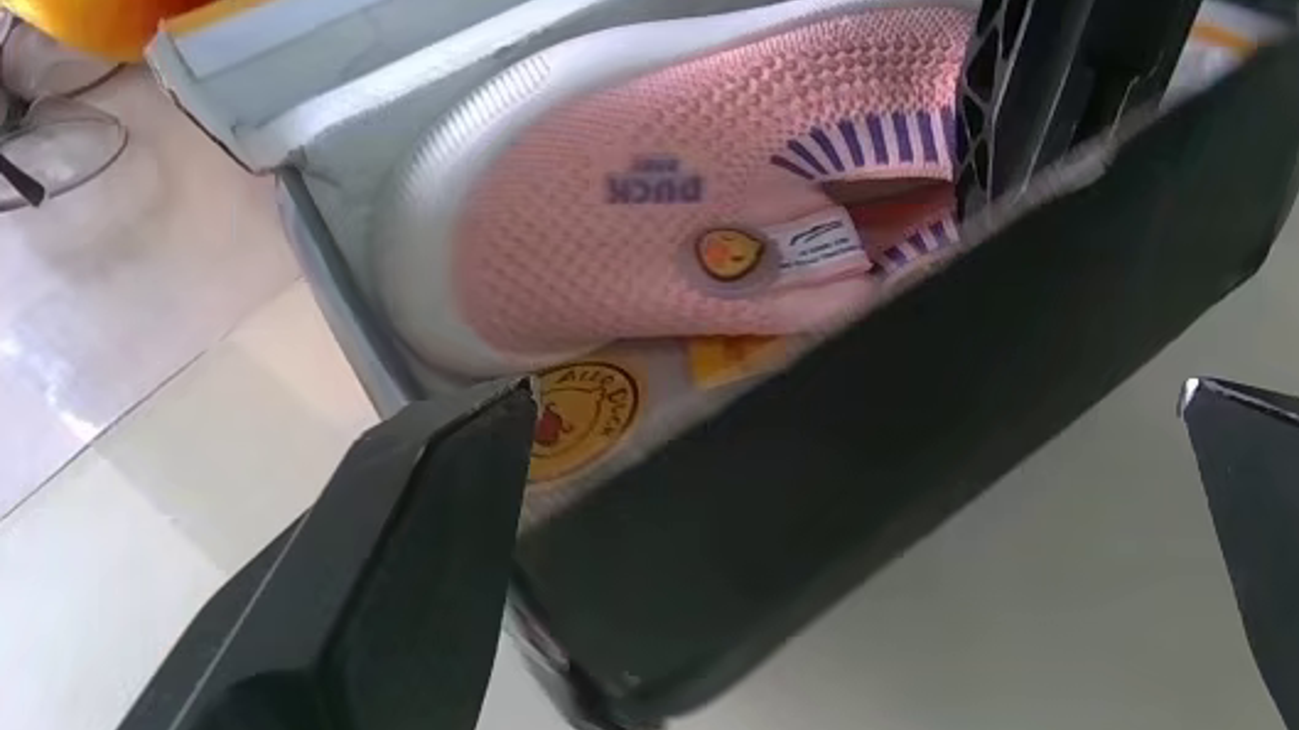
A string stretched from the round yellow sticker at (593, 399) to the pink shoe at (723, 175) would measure 2.3 in.
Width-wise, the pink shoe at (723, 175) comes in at 2.8 in.
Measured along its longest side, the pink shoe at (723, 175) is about 5.4 in.
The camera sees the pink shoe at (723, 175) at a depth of 8.7 in.
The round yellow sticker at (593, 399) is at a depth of 8.8 in.
